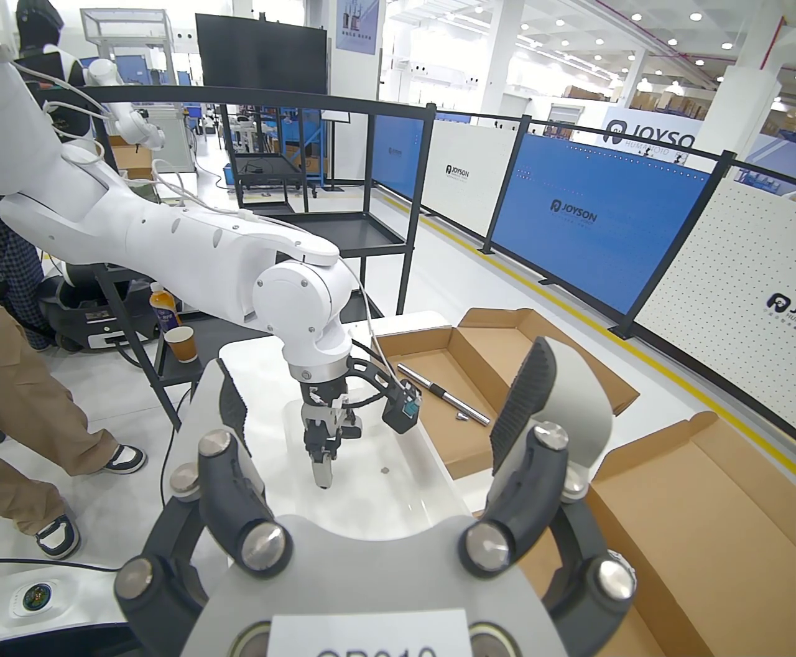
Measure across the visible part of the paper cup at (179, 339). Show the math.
Real size: about 9.7 cm
Edge pixels: (177, 326), (183, 362)
Size in the image = sqrt((183 - 177)^2 + (362 - 326)^2) = 36 px
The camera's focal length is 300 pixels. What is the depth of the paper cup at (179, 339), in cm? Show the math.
Distance from the camera = focal length * real size / size in the image = 300 * 9.7 / 36 = 80.8 cm
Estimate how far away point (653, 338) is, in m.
1.653
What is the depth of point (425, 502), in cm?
43.6
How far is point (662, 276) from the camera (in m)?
1.564
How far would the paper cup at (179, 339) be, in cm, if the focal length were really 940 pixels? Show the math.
Distance from the camera = focal length * real size / size in the image = 940 * 9.7 / 36 = 253.3 cm
